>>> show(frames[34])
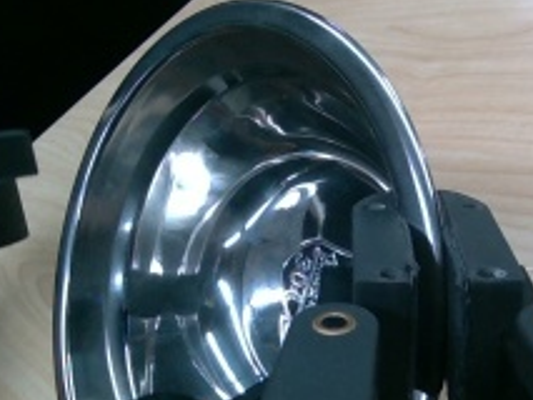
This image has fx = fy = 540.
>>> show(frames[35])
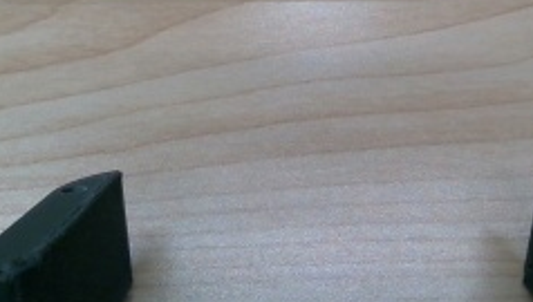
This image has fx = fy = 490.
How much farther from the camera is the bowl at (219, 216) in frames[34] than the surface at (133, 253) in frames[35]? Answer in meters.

0.089 m

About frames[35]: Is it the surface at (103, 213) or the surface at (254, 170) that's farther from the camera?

The surface at (254, 170)

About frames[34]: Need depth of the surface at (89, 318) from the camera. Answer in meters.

0.194 m

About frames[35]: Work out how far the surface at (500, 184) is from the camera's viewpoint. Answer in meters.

0.109 m

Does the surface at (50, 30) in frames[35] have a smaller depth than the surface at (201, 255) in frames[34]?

Yep

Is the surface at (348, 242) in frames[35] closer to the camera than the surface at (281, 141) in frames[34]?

Yep

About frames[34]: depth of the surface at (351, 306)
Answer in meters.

0.073 m

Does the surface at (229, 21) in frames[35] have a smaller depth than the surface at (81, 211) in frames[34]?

Yep

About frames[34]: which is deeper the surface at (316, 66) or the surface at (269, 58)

The surface at (269, 58)

